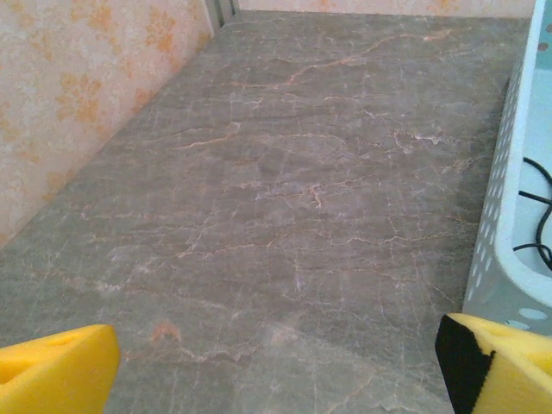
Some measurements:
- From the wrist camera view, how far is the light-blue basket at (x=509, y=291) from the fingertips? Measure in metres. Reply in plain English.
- The separation between the fingertips and the light-blue basket at (x=509, y=291) measures 0.090 meters.
